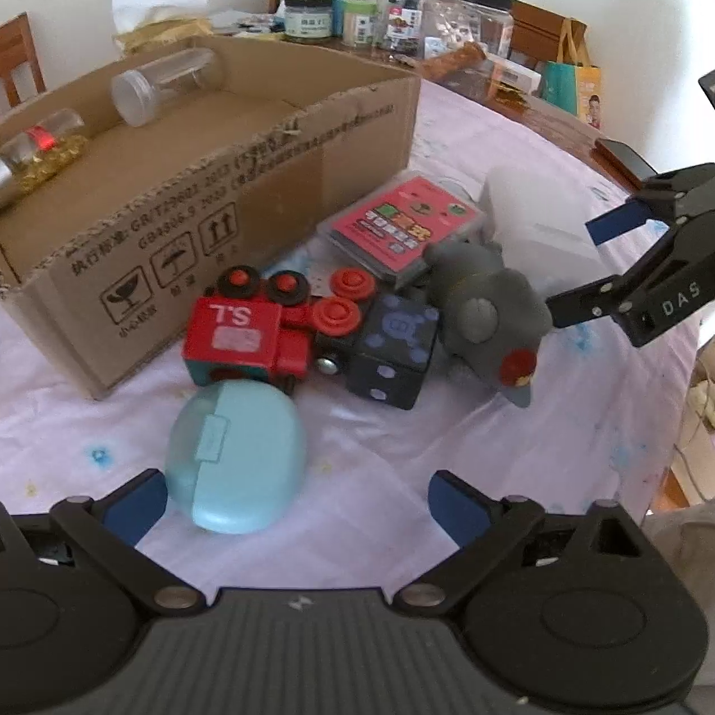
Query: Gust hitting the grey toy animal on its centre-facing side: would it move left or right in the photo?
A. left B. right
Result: B
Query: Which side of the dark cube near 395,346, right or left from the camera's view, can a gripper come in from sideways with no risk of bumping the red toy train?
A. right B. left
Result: A
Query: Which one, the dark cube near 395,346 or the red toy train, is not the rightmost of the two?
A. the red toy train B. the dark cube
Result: A
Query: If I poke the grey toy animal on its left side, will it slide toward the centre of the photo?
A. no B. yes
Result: A
